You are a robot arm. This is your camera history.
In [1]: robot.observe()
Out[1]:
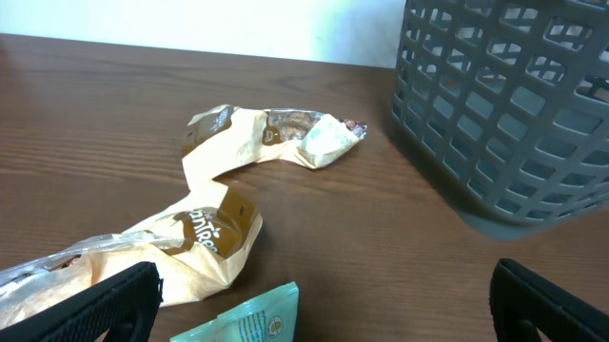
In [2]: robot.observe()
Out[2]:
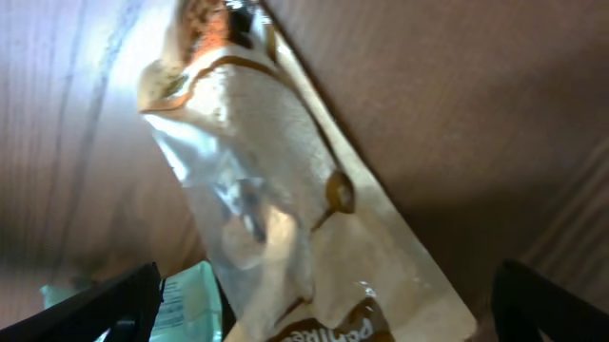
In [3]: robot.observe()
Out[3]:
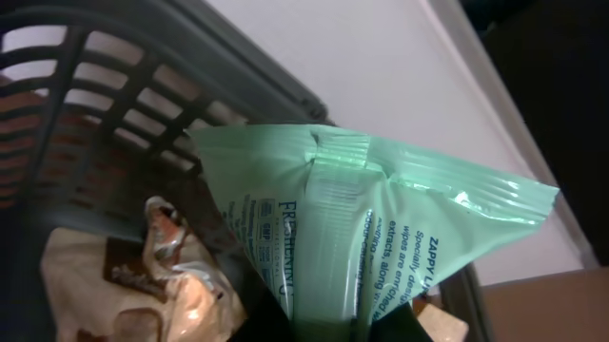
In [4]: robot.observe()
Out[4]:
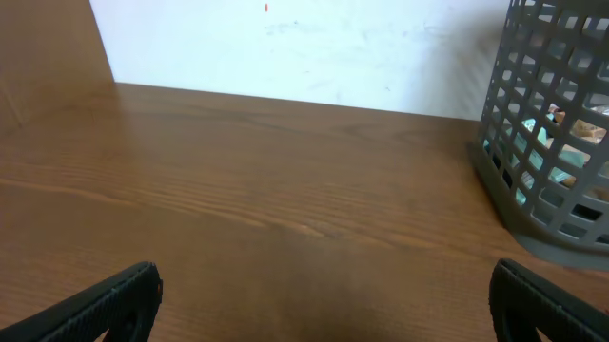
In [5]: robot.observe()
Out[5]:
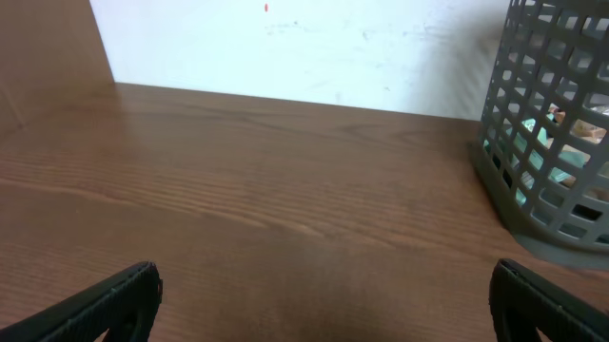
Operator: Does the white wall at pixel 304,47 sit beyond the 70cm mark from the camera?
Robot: no
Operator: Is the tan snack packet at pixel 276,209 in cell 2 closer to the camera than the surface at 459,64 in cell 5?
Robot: yes
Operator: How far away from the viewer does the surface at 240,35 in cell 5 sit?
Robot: 56.9cm
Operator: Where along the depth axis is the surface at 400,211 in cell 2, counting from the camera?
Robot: 17.1cm
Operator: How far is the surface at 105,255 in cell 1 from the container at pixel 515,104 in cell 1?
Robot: 30.4cm
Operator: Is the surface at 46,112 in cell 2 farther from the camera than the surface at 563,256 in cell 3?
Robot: no
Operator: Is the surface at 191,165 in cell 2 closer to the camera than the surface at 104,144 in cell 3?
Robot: yes
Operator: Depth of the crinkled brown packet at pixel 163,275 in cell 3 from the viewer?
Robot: 29.5cm
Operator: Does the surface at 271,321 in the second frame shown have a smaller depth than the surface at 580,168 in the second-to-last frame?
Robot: yes
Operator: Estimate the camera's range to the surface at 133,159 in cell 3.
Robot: 25.3cm
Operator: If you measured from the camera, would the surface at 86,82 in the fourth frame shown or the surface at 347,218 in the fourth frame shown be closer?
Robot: the surface at 347,218 in the fourth frame shown
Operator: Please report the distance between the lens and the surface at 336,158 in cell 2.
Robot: 16.0cm
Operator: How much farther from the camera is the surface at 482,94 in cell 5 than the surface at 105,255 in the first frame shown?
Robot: 35.3cm
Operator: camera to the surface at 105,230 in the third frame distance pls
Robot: 30.4cm
